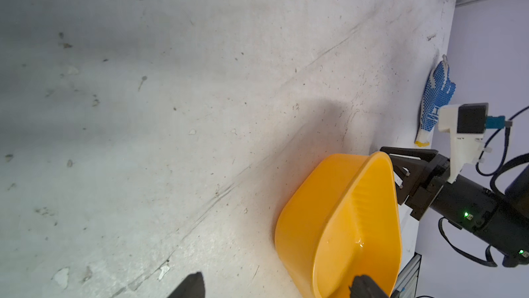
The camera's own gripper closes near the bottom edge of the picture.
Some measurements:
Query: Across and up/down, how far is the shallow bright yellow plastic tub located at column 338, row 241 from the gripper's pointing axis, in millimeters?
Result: Go 85 mm right and 163 mm down.
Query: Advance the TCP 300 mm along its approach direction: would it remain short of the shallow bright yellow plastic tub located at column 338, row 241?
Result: No
